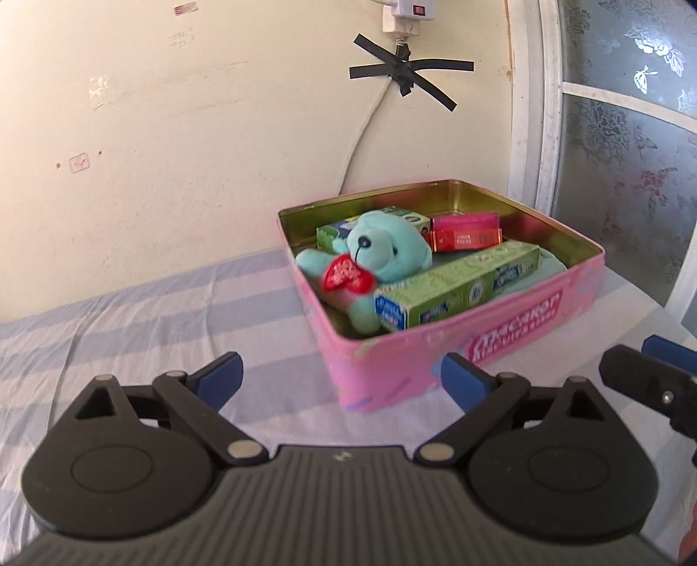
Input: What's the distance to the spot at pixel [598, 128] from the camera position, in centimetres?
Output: Estimated at 37.6 centimetres.
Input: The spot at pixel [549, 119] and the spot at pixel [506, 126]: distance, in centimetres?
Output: Looks like 9.0 centimetres.
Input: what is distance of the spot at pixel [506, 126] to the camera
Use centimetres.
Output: 51.8 centimetres or so.
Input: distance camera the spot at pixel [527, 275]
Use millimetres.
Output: Roughly 295 millimetres.
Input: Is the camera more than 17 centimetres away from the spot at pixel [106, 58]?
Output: Yes
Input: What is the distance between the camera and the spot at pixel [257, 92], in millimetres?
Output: Around 375 millimetres.
